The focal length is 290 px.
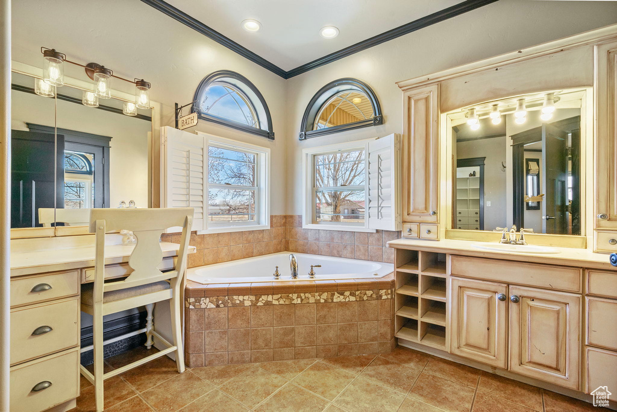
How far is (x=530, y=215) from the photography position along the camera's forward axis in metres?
2.19

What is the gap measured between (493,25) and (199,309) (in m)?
3.20

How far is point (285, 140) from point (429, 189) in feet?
6.24

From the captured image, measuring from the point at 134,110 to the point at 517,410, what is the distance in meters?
3.24

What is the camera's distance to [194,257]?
8.67 feet

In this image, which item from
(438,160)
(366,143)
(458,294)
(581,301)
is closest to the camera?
(581,301)

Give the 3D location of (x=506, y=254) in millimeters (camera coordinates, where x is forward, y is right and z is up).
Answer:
(1799, 1249, -308)

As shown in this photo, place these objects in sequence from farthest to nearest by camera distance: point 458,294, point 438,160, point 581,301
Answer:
point 438,160, point 458,294, point 581,301

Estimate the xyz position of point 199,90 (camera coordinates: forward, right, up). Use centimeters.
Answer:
(270, -103, 109)

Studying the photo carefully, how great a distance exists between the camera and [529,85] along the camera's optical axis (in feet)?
6.77

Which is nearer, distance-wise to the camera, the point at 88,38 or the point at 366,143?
the point at 88,38

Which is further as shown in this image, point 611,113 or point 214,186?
point 214,186

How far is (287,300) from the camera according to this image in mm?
2080

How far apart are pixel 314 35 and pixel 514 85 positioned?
1.83 m

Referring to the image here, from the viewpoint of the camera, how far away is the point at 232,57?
301 centimetres

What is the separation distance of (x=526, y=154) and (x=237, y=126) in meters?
2.64

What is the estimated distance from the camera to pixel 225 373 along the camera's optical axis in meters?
1.93

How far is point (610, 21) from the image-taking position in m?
1.97

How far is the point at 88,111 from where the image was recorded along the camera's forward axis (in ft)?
6.62

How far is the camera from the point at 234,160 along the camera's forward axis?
10.4ft

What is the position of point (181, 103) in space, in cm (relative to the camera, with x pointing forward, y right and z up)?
(257, -115, 92)

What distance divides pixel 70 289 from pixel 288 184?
2.44 m

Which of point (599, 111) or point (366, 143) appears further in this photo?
point (366, 143)
